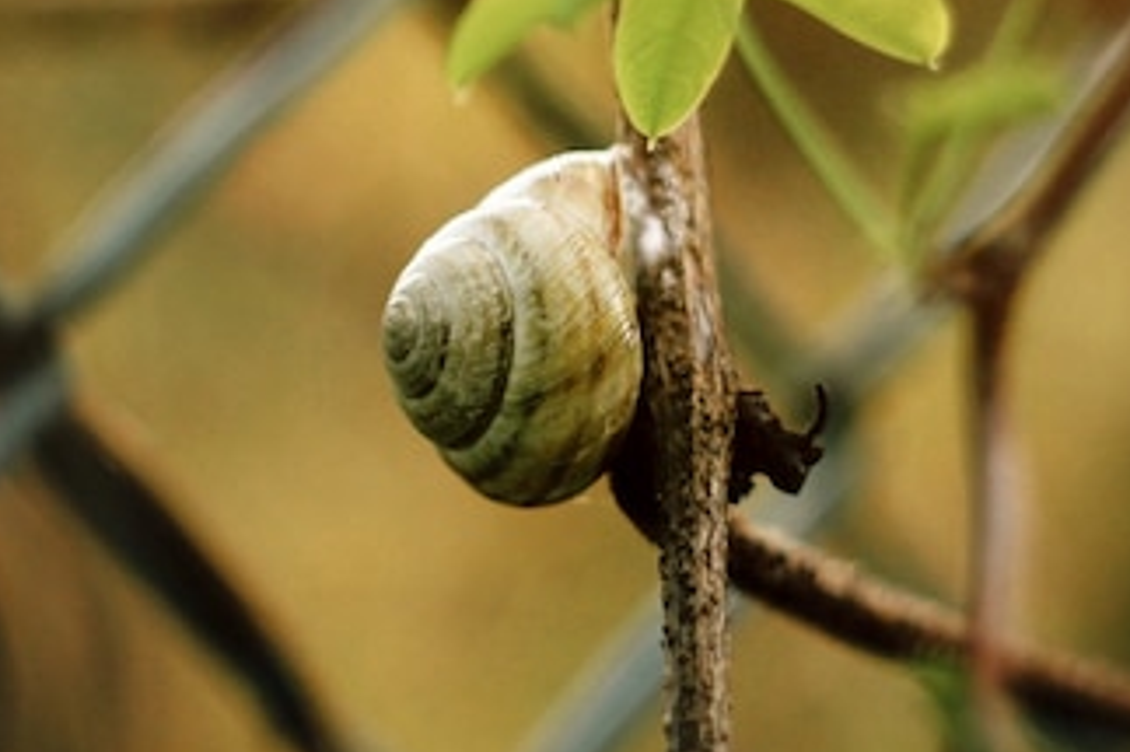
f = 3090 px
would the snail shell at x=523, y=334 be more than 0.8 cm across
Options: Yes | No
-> Yes
